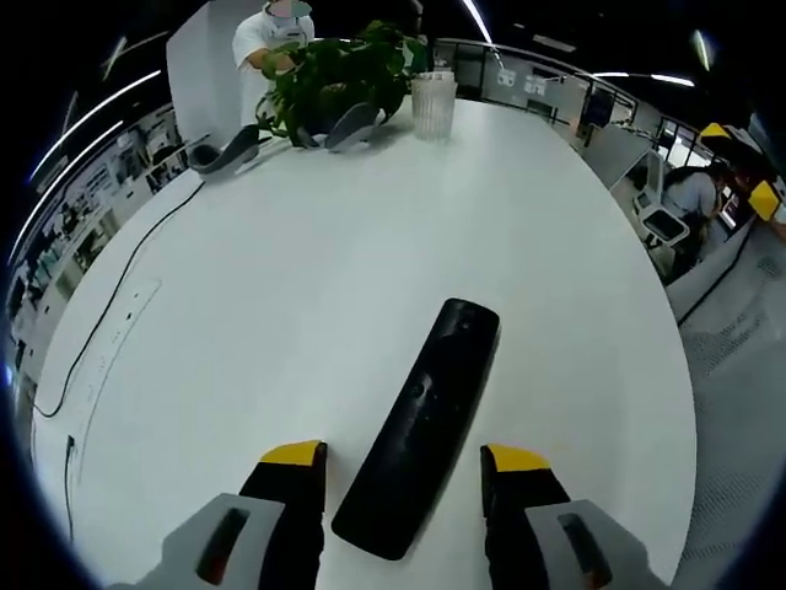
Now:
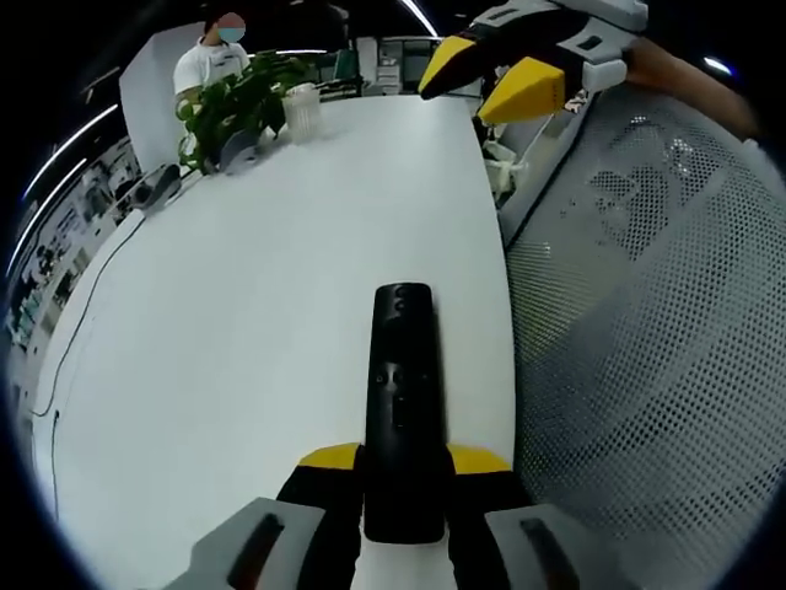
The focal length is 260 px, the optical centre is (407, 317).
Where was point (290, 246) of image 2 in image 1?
[537, 296]
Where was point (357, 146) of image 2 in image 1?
[507, 162]
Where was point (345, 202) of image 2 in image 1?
[559, 245]
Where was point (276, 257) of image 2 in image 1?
[529, 309]
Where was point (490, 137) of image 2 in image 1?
hidden
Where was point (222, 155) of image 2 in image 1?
[336, 127]
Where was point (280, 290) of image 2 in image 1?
[561, 363]
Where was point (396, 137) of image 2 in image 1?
[535, 160]
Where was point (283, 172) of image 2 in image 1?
[435, 170]
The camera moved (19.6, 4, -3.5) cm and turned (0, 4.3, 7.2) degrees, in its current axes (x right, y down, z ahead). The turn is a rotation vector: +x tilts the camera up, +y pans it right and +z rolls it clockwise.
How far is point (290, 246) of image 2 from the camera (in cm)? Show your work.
In image 1: (537, 296)
Lens distortion: too large to triangulate
Depth by eye ≈ 22.5 cm
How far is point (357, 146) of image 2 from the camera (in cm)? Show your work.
In image 1: (507, 162)
Lens distortion: too large to triangulate
Depth by eye ≈ 39.7 cm
